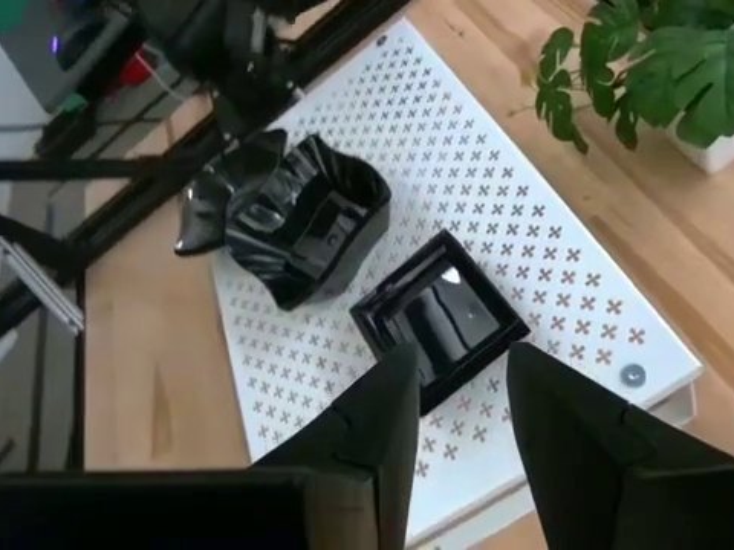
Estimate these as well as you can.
Tell me the distance from the camera to the square plate at 436,318. 0.230 metres
Tell me the distance from the camera to the spot at pixel 535,275. 0.230 metres
Tell me the distance from the camera to the spot at pixel 193,419. 0.519 metres
Tell me the distance from the camera to the spot at pixel 519,382. 0.090 metres
